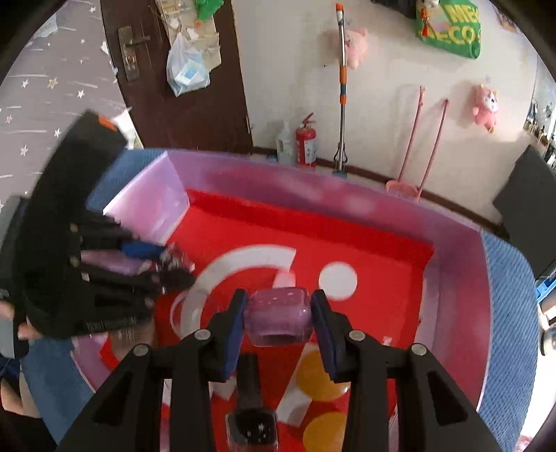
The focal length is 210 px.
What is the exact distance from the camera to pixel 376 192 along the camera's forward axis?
0.14 m

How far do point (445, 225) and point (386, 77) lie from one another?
1.09m

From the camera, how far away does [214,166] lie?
19.2 cm

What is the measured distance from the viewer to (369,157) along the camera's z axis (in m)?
1.16

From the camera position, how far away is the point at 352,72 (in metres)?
0.79

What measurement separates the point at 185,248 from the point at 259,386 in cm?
15.0

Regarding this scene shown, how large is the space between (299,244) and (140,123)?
0.86 meters

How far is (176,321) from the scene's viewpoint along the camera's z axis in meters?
0.16

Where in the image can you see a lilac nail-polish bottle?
(280, 315)

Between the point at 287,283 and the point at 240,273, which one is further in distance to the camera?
the point at 240,273

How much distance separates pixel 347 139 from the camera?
1144 millimetres

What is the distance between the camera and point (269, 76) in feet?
3.29

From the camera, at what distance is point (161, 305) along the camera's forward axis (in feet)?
0.56

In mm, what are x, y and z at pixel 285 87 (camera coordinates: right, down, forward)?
(43, -918, 1033)

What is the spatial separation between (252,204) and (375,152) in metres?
1.22

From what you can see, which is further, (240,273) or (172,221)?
(172,221)

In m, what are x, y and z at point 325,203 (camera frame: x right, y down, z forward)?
(0.038, -0.030, 0.170)

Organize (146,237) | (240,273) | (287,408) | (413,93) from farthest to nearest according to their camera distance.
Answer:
(413,93), (146,237), (240,273), (287,408)
